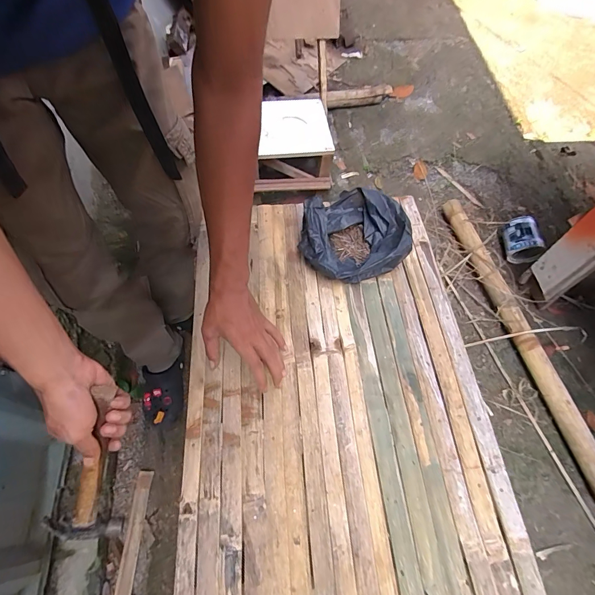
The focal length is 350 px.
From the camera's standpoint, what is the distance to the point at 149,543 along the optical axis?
0.826m

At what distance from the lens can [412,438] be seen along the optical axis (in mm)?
541

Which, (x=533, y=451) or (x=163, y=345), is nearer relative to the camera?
(x=163, y=345)

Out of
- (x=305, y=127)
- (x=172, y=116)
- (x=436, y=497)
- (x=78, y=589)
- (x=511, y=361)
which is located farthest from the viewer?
(x=305, y=127)

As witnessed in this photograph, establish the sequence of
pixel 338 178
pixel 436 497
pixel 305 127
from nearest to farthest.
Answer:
pixel 436 497, pixel 305 127, pixel 338 178

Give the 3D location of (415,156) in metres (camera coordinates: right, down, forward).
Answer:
(0.481, -0.577, 1.445)

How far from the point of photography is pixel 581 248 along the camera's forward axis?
36.46 inches

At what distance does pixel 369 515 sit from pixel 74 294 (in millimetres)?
568

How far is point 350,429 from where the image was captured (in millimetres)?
544

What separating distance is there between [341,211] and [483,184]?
100.6 cm

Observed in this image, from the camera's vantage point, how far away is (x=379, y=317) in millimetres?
637

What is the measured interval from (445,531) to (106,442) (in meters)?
0.461

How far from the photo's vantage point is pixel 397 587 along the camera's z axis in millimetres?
456

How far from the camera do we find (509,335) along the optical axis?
1.061 metres

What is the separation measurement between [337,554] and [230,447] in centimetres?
20.1

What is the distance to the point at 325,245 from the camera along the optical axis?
640 millimetres

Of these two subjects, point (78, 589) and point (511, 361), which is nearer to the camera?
point (78, 589)

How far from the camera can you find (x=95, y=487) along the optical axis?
1.465 ft

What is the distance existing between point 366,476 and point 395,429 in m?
0.083

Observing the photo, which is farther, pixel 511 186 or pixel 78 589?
pixel 511 186

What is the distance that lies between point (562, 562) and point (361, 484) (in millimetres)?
732

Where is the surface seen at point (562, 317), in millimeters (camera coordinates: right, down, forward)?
(854, 63, 1141)

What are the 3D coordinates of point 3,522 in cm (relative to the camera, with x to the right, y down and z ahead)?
(-52.6, 40.2, 63.4)
